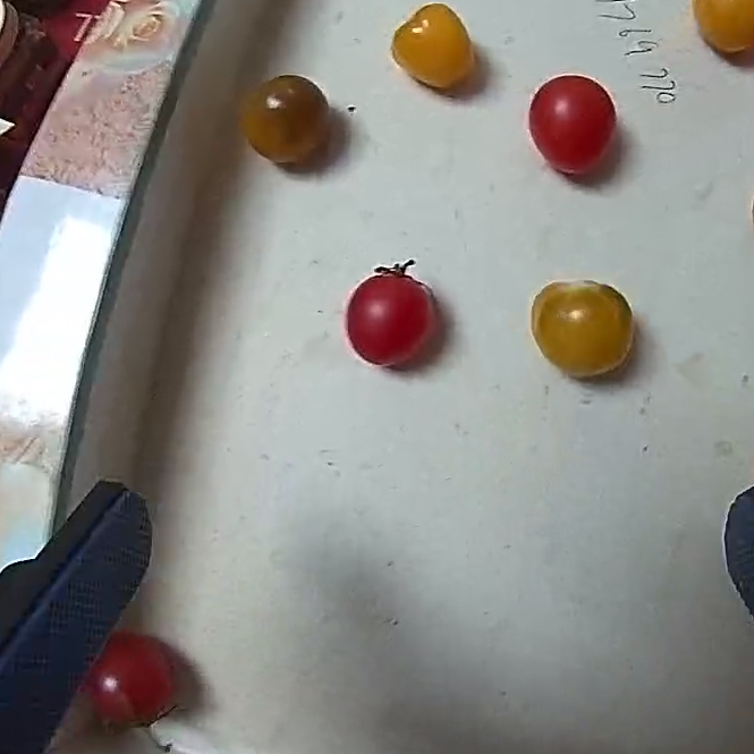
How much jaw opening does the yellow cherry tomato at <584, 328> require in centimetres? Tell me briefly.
Best guess: 2.3 cm.

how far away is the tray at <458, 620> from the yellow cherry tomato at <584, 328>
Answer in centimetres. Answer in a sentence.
It comes to 7.6 cm.

